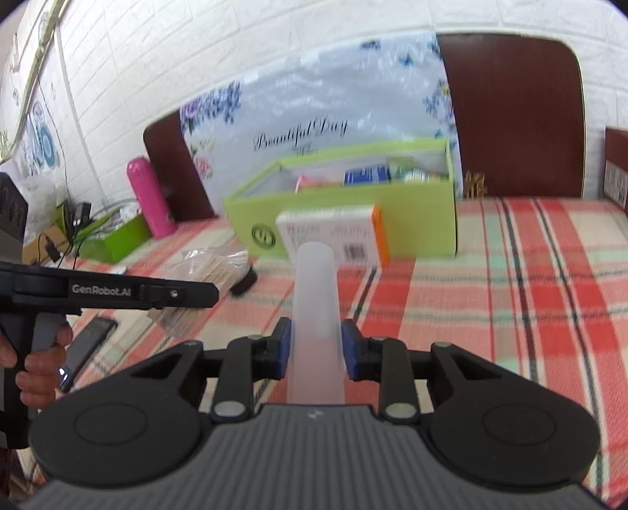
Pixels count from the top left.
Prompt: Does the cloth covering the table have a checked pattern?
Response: yes

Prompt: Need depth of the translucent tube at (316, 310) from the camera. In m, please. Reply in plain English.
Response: In camera coordinates, the translucent tube at (316, 310) has a depth of 0.138 meters.

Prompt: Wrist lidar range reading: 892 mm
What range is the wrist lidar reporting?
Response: 892 mm

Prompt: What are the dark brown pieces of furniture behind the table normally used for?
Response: sitting on

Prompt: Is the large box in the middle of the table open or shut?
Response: open

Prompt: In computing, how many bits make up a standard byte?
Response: eight

